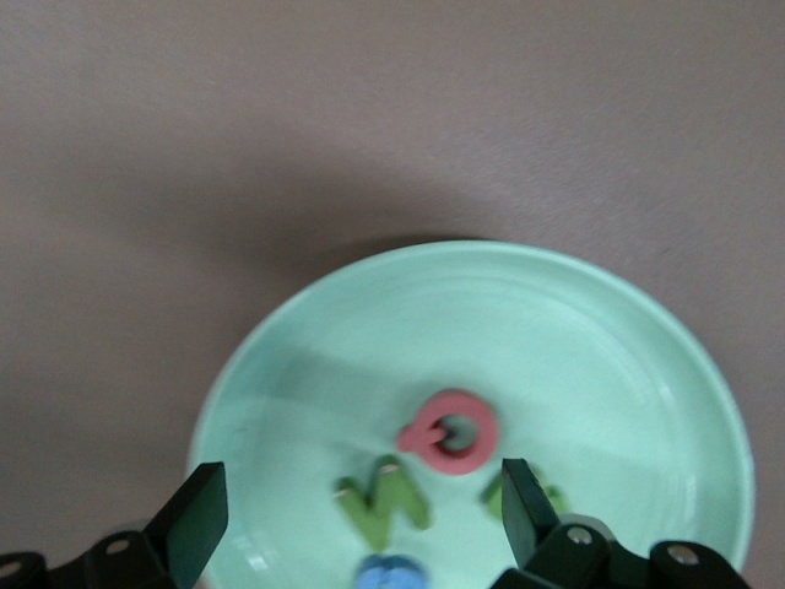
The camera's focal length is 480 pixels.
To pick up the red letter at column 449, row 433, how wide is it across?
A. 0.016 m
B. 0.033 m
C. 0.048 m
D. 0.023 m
B.
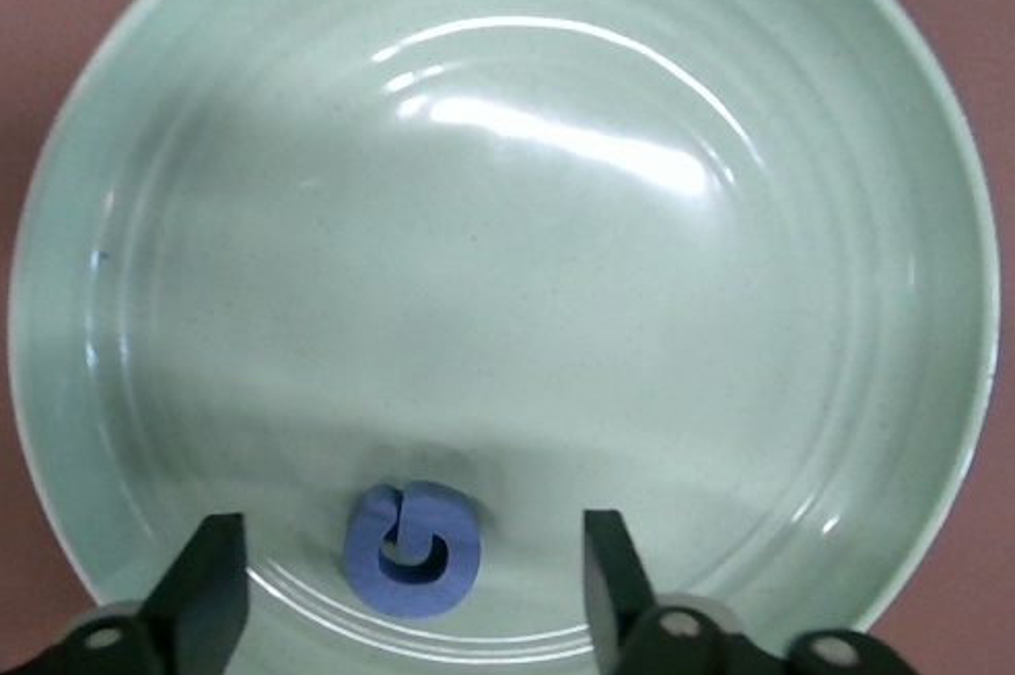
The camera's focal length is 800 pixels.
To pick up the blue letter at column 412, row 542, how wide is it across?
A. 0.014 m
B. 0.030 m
B.
